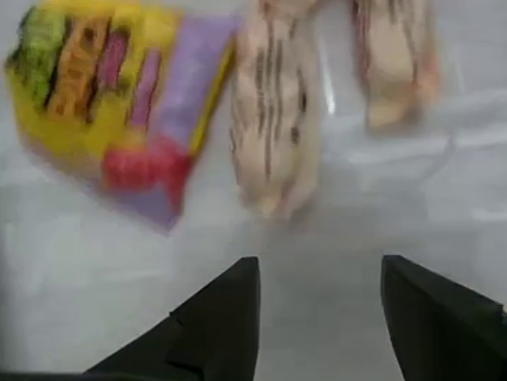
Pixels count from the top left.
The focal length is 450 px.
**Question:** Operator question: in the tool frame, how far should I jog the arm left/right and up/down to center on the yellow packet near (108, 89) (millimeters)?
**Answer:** Left: 59 mm, up: 42 mm.

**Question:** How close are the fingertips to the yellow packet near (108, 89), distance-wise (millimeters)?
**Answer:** 81 mm.

